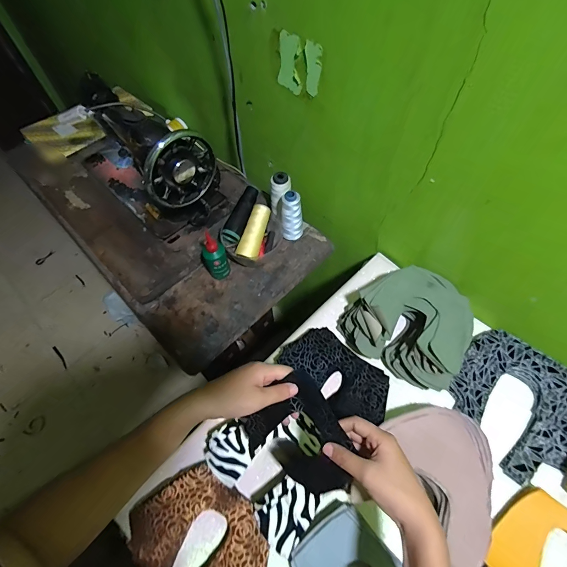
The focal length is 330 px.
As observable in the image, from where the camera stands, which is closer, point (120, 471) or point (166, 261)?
point (120, 471)

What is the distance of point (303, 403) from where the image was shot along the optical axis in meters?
0.382

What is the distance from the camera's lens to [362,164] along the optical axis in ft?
1.830

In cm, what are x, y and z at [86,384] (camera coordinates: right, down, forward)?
(-77.7, 39.8, 128.3)

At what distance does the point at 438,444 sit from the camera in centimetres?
44.1

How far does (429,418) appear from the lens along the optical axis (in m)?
0.458

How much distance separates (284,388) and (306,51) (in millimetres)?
482

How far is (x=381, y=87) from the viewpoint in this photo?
444 millimetres

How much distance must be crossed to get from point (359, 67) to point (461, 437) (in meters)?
0.524

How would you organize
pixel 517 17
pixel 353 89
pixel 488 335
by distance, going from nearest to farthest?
1. pixel 517 17
2. pixel 353 89
3. pixel 488 335

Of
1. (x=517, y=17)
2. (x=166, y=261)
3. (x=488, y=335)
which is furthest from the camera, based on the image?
(x=166, y=261)

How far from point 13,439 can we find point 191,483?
1164 mm

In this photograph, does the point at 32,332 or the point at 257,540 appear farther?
the point at 32,332

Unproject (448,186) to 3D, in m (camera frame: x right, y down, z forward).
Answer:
(0.235, -0.138, 0.465)

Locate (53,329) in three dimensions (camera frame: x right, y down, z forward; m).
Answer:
(-0.968, 0.196, 1.371)

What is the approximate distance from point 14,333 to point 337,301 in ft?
4.710

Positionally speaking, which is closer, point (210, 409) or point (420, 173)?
point (210, 409)

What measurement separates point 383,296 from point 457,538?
322mm

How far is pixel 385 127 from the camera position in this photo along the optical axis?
0.477 metres

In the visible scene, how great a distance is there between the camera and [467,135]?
0.401m

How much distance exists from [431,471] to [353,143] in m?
0.504

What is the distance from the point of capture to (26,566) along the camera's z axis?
0.266 metres

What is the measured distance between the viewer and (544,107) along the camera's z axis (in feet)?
1.081
